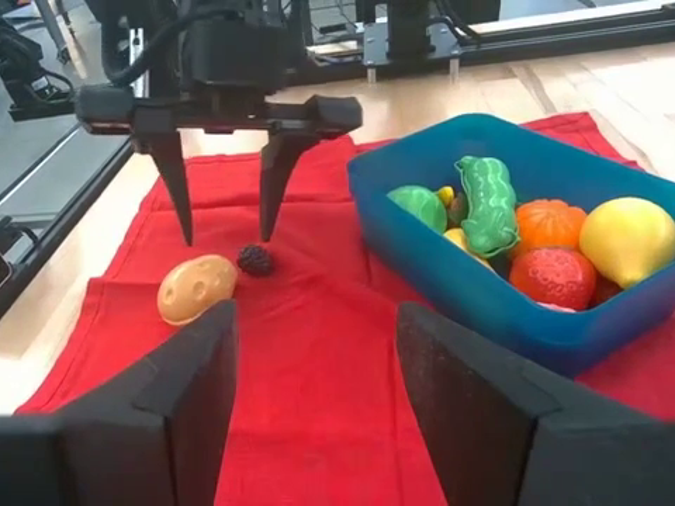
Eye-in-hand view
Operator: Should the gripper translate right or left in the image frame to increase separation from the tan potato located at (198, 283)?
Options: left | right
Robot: right
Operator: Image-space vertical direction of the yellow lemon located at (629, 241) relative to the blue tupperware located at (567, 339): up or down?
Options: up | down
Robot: up
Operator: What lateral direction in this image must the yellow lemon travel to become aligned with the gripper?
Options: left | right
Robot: left
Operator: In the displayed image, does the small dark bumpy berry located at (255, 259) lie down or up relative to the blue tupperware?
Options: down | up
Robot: up
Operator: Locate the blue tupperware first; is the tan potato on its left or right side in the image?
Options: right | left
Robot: left
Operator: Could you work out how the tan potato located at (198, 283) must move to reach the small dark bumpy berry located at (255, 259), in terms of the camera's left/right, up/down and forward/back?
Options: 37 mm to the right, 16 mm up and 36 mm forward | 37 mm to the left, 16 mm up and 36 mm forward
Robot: 37 mm to the right, 16 mm up and 36 mm forward
